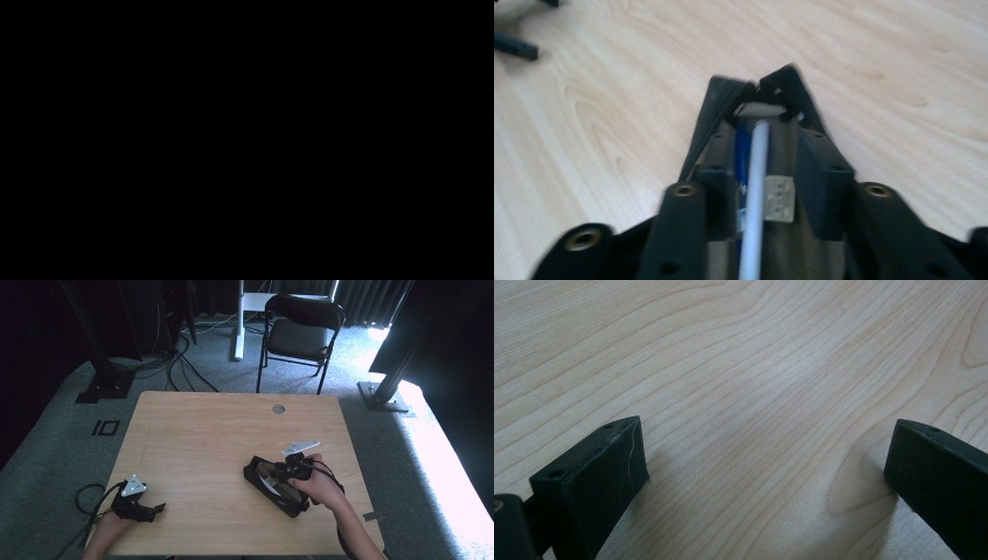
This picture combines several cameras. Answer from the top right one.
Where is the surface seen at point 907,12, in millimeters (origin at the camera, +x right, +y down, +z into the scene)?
(172, -132, 260)

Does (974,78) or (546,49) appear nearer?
(974,78)

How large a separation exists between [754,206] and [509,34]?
0.388m

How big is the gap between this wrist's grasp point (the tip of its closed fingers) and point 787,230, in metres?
0.096

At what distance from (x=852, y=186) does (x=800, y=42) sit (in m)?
0.219

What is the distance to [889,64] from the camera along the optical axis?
23.5 cm

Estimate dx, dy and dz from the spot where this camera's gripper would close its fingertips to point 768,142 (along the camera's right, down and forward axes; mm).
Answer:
(15, -4, 102)

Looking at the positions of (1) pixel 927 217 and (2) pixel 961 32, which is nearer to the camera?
(1) pixel 927 217

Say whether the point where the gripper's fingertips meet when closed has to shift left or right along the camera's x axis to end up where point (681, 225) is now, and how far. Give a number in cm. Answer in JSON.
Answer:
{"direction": "left", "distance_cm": 2.2}

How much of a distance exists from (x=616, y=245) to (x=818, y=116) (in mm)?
139

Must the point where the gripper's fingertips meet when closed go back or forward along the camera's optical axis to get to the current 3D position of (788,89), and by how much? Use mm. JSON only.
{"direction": "forward", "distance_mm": 55}

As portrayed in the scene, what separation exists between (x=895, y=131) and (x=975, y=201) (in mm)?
70

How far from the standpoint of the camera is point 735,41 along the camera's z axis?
0.271 m

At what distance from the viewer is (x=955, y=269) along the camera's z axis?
1.84 inches

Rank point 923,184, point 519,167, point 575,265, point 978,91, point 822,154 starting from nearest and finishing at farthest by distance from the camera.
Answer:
1. point 575,265
2. point 822,154
3. point 923,184
4. point 978,91
5. point 519,167

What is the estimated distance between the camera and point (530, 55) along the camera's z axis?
0.941 feet

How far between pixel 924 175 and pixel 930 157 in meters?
0.016

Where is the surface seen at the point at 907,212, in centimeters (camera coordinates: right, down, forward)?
(4.1, 1.8, 6.2)

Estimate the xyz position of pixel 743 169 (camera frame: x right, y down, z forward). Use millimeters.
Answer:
(3, 24, 200)

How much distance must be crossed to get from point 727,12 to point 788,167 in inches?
7.86

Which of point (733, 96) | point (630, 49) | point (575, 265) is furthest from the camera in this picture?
point (630, 49)

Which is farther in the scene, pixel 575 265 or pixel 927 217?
pixel 927 217

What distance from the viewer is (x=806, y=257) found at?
6.87 inches

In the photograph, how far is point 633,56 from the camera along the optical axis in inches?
11.06

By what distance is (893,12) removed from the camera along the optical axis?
0.862ft

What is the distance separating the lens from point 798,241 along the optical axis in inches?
7.07

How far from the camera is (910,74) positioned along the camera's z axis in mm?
228
